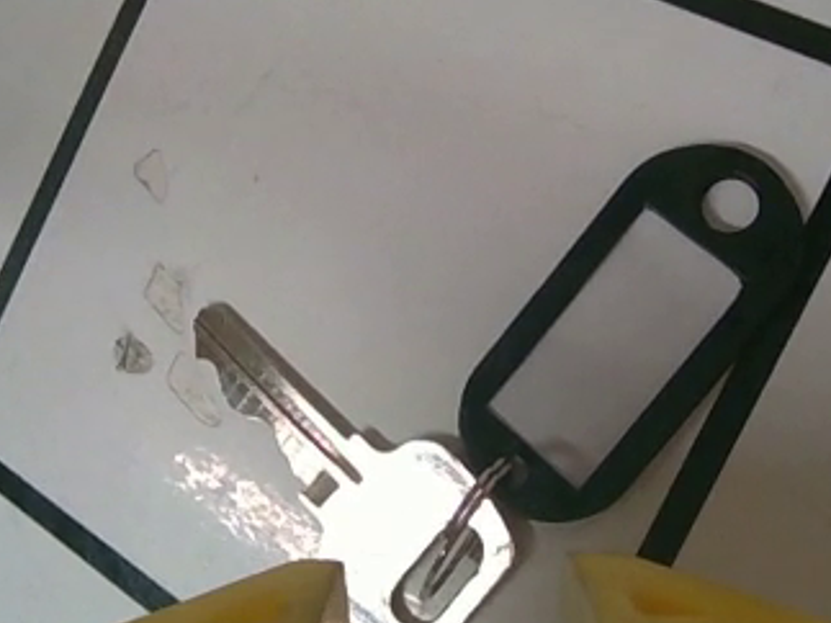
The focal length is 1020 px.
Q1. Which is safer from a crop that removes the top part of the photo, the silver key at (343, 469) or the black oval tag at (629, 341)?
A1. The silver key

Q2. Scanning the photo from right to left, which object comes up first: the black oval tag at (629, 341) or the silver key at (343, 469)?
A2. The black oval tag

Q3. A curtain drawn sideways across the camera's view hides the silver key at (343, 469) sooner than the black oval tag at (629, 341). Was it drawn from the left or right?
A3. Left

